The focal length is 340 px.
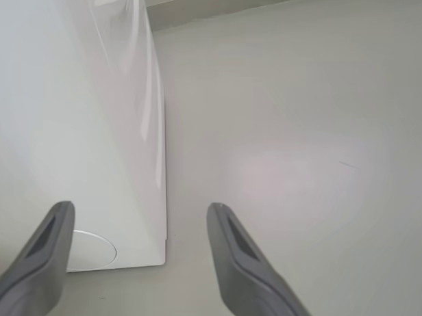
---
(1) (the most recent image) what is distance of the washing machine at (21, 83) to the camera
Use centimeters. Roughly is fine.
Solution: 24
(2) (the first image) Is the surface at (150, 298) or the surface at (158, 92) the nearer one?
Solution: surface at (150, 298)
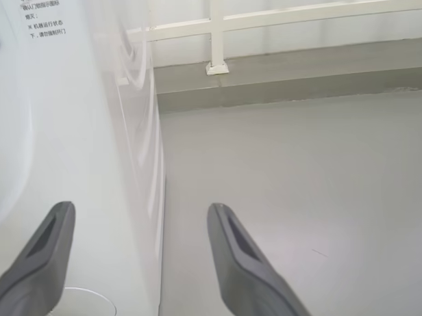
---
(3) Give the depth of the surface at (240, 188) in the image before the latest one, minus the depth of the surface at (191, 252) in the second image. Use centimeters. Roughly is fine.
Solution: -9
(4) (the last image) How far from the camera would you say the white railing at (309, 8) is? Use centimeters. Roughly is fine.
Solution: 119
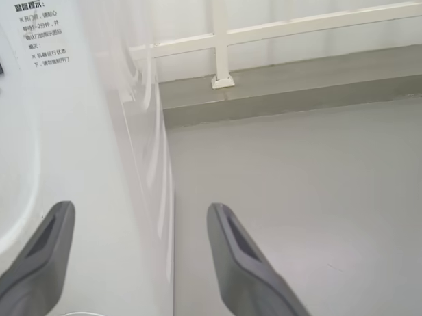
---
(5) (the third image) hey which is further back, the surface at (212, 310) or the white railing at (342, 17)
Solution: white railing at (342, 17)
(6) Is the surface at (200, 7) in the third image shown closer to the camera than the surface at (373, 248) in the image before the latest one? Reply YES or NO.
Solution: NO.
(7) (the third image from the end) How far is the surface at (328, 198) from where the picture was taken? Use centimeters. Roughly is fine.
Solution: 53
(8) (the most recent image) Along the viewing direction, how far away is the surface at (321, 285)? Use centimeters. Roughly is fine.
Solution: 60
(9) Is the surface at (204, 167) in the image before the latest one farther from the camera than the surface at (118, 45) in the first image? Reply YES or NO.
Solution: YES.
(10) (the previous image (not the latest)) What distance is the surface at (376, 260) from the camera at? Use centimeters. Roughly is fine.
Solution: 63
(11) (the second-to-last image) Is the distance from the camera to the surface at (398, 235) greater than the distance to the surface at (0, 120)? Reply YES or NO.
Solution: YES.
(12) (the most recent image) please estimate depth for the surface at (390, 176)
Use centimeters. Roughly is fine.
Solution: 84
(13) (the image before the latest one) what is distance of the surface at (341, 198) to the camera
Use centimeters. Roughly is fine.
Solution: 77
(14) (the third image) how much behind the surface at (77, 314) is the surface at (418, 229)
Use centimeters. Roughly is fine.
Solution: 28
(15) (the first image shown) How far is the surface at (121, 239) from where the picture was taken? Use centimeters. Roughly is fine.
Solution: 39
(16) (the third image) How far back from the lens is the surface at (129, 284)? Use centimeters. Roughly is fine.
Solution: 39
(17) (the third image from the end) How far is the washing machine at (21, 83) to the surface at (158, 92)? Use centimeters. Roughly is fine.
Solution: 42
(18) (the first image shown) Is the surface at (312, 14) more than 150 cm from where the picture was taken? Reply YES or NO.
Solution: NO.
